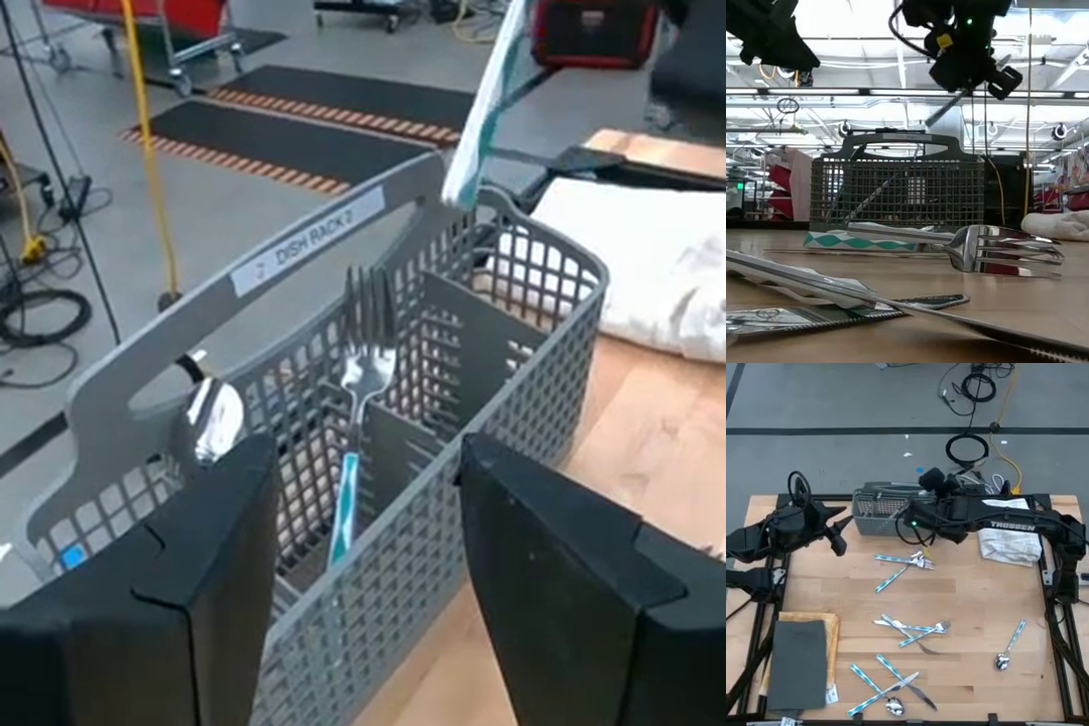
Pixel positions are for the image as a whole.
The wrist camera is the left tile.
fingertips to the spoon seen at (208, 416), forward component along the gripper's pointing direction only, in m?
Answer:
about 0.174 metres
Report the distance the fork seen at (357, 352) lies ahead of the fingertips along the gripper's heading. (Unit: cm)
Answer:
about 23.6 centimetres
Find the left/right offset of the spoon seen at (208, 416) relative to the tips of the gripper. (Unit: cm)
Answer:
left 5.4 centimetres
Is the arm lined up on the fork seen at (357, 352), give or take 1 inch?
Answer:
no
